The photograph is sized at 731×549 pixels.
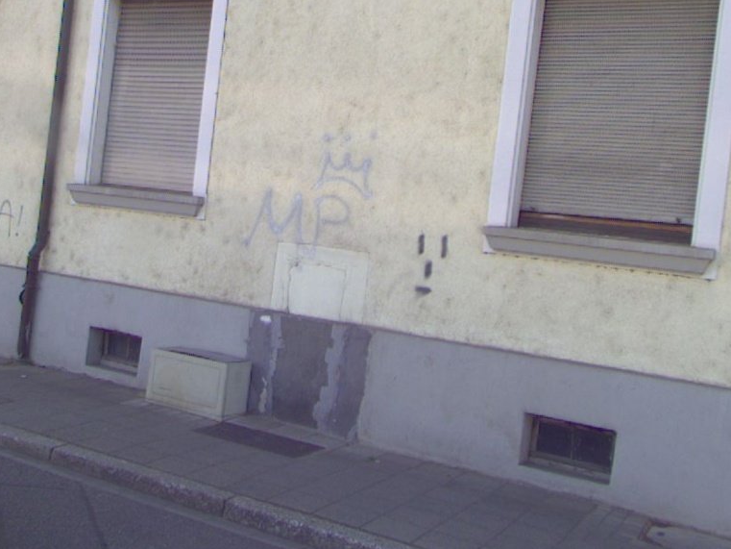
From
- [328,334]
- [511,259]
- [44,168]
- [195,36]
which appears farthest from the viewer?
[44,168]

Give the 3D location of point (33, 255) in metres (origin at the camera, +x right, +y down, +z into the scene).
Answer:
(-3.13, -0.17, 8.63)

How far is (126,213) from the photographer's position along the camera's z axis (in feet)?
27.5

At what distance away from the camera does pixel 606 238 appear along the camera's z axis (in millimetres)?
6781

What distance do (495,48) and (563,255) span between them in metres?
1.54

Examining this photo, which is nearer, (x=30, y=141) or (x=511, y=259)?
(x=511, y=259)

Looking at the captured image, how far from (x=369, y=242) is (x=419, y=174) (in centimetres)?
63

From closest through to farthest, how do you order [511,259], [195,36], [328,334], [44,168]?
1. [511,259]
2. [328,334]
3. [195,36]
4. [44,168]

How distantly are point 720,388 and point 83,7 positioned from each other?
629 centimetres

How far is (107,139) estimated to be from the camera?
871 cm

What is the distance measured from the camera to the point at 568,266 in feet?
22.2

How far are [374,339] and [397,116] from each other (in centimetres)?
164

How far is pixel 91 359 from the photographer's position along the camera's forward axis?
8.48m

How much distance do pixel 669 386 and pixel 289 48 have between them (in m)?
3.76

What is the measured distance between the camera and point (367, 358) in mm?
7302

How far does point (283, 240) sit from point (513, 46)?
2.30 meters

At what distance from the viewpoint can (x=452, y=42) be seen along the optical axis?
712cm

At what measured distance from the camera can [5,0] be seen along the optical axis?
9.14m

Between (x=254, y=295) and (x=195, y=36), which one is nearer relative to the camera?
(x=254, y=295)

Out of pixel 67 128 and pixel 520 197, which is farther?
pixel 67 128

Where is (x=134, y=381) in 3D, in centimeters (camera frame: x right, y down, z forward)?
(-204, 90, 821)

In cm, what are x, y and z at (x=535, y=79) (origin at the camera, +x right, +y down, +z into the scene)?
(122, -136, 701)

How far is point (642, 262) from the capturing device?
6.46 meters
